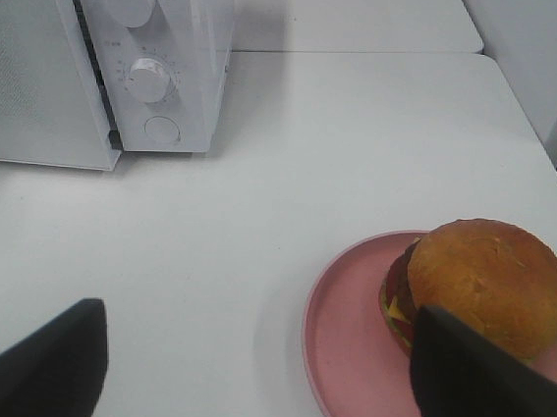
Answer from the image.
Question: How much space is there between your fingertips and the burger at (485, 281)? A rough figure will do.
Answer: Approximately 22 cm.

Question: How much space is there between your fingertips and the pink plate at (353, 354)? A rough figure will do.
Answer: Approximately 26 cm.

